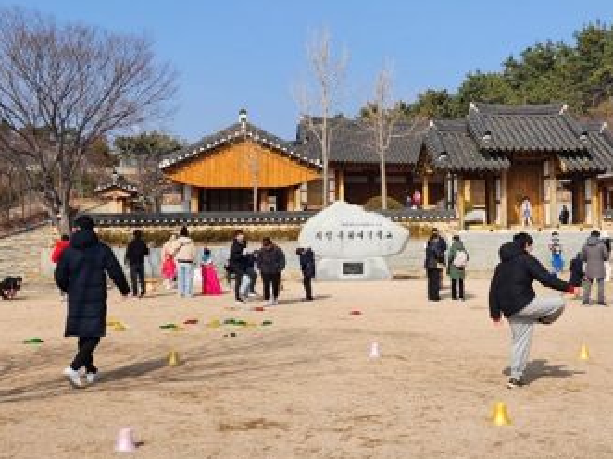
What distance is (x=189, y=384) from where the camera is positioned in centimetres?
950

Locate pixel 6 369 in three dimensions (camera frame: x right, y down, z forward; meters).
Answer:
(-3.58, 1.66, 10.91)

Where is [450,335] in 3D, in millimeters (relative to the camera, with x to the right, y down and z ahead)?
(2260, 1646, 13052)

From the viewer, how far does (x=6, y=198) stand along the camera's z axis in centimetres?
5990

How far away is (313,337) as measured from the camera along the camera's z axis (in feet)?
42.7

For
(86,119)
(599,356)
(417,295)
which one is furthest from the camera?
(86,119)

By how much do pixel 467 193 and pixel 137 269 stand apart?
87.4 feet

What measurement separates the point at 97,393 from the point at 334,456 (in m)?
3.53

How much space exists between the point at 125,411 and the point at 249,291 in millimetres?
11813

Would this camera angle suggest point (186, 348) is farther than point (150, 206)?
No

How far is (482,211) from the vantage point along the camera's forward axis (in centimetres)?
4252

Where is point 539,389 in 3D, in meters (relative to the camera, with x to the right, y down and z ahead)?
(2.46, 1.68, 8.76)

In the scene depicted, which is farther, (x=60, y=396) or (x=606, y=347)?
(x=606, y=347)

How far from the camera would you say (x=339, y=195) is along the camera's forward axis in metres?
45.8

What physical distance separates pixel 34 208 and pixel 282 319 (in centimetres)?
6183

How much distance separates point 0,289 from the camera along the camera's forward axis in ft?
72.2

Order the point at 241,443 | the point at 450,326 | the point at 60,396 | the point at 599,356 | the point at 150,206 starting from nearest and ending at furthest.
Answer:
the point at 241,443 < the point at 60,396 < the point at 599,356 < the point at 450,326 < the point at 150,206

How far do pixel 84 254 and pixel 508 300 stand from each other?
4575 millimetres

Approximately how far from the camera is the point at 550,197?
39741mm

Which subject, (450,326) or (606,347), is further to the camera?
(450,326)

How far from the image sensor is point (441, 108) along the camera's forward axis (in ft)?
226

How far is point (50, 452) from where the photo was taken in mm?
6825

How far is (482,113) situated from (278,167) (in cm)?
1065
